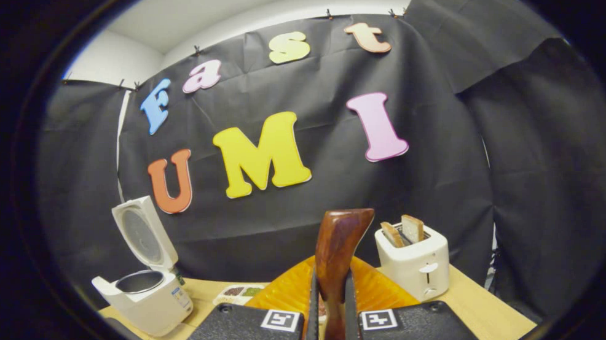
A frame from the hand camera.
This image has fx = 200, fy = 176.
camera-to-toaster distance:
27.1 centimeters
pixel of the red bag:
not in this picture
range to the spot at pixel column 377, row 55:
74.6 centimeters
